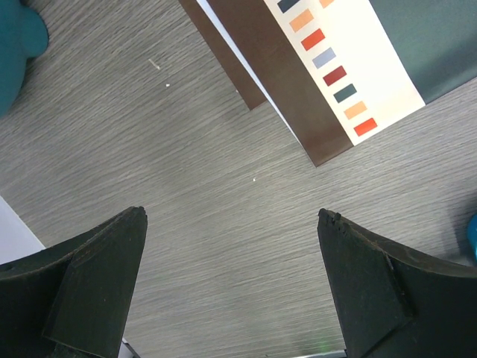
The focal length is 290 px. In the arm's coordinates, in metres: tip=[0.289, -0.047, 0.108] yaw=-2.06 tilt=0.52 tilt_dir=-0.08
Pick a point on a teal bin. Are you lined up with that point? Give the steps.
Teal bin: at (24, 33)
Spot straight below the gripper: (260, 157)
Offset right in the picture ≈ -0.170 m
Offset up in the picture ≈ 0.091 m
Picture right, in the arm's axes = (cos(yaw), sin(yaw)) = (cos(-2.06), sin(-2.06)) = (-0.470, -0.883)
Picture up, in the arm's axes = (-sin(yaw), cos(yaw)) = (0.883, -0.470)
Move = offset right * picture right + offset up * picture up = -0.170 * (-0.470, -0.883) + 0.091 * (0.883, -0.470) = (0.160, 0.107) m
Target = tip + move = (0.289, -0.047) + (0.160, 0.107) = (0.449, 0.060) m
Length of the move = sqrt(0.160^2 + 0.107^2) = 0.192 m
Lined up (within 0.02 m)? 0.192 >= 0.02, so no
